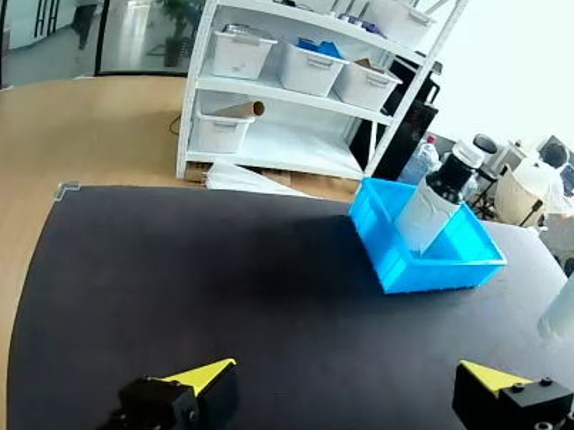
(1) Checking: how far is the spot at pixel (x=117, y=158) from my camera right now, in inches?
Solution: Estimated at 64.9 in.
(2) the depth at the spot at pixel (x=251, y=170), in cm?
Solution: The spot at pixel (x=251, y=170) sits about 173.0 cm away.
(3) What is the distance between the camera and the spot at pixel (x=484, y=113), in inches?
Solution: 81.2 in.
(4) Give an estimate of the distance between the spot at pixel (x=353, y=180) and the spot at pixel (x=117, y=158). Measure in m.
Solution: Roughly 1.568 m.
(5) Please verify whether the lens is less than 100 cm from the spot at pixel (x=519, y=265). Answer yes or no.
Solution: Yes
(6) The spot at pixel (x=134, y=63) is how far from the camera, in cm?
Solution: The spot at pixel (x=134, y=63) sits about 253.0 cm away.
